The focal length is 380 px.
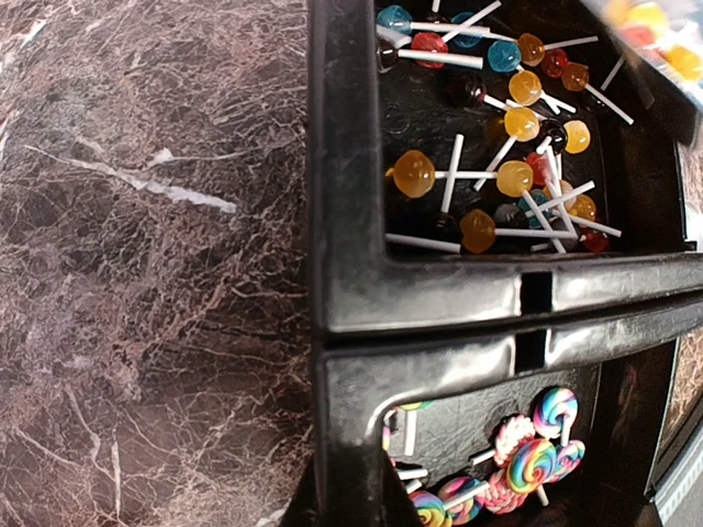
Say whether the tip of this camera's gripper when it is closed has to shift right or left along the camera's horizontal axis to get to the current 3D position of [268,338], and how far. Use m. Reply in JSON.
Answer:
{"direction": "left", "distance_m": 0.034}

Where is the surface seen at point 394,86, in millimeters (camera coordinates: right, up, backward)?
(20, 66, -127)

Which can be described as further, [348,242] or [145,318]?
[145,318]

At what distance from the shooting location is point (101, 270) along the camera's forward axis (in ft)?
0.463

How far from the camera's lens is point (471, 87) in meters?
0.124

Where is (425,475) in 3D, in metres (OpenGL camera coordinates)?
(0.033, -0.084, -0.131)

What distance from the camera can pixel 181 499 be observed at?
14.3 centimetres

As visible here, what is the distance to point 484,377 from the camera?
0.177 feet

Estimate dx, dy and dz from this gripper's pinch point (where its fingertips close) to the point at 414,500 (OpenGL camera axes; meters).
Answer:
(0.026, -0.037, -0.033)

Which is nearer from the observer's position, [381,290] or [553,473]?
[381,290]

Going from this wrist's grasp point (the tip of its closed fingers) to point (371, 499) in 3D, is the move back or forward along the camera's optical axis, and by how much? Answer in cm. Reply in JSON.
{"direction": "back", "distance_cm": 4.0}

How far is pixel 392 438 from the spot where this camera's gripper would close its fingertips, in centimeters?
4.2

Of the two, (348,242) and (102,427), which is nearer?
(348,242)

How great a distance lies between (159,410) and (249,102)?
14.4 cm

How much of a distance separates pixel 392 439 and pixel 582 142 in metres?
0.148

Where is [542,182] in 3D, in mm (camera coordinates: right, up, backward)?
(78, 32, -131)

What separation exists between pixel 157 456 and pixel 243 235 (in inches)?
4.28

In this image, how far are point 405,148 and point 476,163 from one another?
0.029 metres

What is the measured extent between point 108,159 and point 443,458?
7.60 inches

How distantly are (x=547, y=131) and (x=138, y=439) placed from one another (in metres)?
0.222

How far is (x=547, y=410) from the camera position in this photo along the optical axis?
14.1cm

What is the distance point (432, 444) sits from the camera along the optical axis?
0.442 ft

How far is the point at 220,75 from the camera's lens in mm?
155

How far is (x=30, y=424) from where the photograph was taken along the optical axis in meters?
0.128

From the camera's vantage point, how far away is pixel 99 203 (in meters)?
0.142
